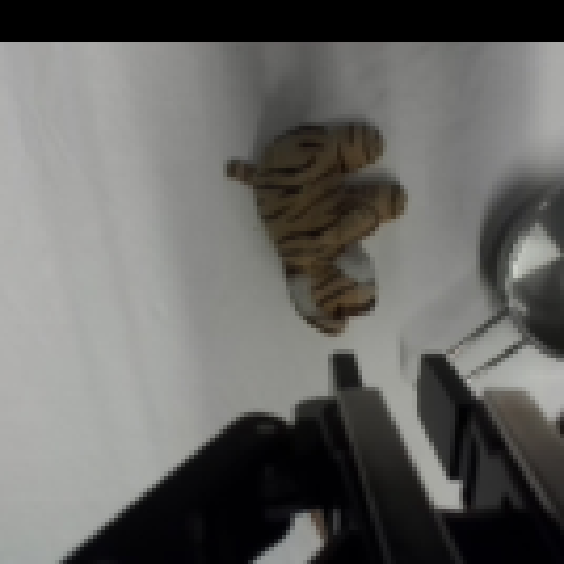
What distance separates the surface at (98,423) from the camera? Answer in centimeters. Around 41.4 cm
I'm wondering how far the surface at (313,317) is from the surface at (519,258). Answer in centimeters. Around 17.2 cm
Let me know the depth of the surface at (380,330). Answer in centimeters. Around 40.4 cm
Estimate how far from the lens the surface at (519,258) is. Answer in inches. Around 15.3 in
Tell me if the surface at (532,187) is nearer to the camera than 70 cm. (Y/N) Y
